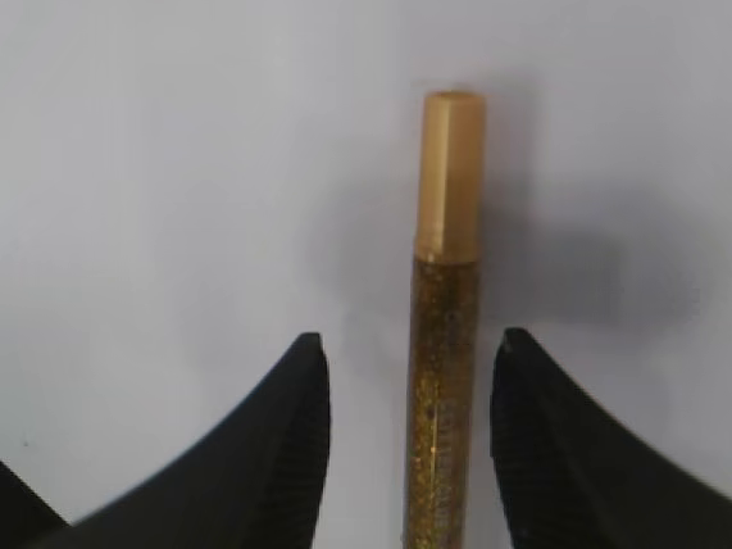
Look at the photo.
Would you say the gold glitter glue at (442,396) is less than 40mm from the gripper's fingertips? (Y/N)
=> Y
